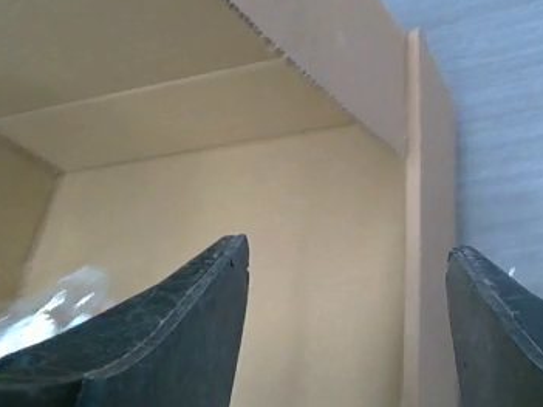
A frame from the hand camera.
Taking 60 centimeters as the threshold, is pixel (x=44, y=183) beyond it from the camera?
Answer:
No.
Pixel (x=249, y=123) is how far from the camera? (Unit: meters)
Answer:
About 0.32 meters.
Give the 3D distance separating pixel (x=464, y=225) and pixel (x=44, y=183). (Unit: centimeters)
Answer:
~25 centimeters
